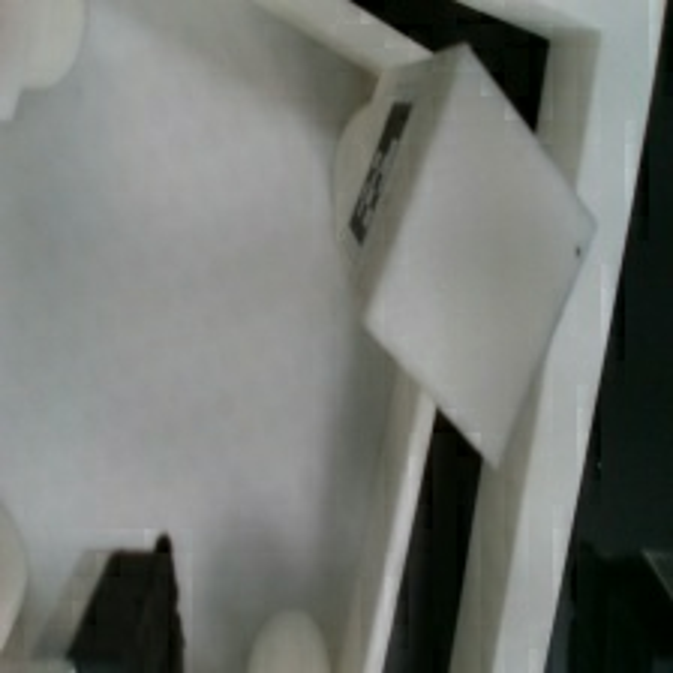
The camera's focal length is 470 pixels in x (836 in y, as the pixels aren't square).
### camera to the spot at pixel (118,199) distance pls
15.9 centimeters.

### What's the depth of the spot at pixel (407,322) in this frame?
8.4 centimeters.

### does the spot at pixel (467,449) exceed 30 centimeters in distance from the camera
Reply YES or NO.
NO.

